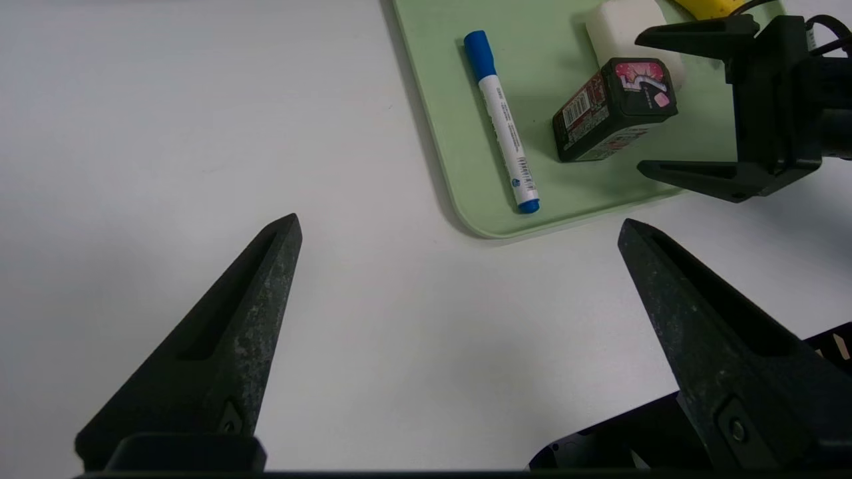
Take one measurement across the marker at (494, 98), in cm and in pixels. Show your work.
Physical span ≈ 14.5 cm
Edges: (472, 32), (532, 212)
Apparent span = √((532 - 472)² + (212 - 32)²) = 190 px
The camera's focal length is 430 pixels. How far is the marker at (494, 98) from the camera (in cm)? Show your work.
Depth = focal length · physical span / apparent span = 430 · 14.5 / 190 = 32.8 cm
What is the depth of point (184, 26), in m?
0.297
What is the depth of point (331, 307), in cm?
27.9
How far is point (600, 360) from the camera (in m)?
0.311
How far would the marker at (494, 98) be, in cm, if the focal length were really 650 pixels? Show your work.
Depth = focal length · physical span / apparent span = 650 · 14.5 / 190 = 49.6 cm
